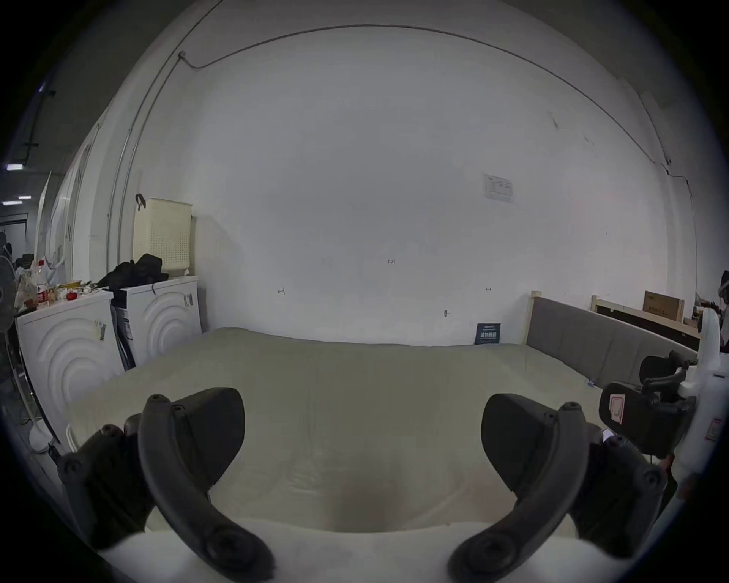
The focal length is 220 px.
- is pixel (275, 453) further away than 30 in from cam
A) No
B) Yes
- A
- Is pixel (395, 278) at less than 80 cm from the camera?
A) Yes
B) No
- B
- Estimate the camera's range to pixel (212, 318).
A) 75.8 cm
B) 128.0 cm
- B
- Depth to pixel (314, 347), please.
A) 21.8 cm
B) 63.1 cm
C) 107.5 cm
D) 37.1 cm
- C
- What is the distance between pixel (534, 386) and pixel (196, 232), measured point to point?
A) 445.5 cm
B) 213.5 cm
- B
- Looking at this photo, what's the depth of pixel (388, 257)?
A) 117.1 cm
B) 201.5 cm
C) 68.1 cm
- A
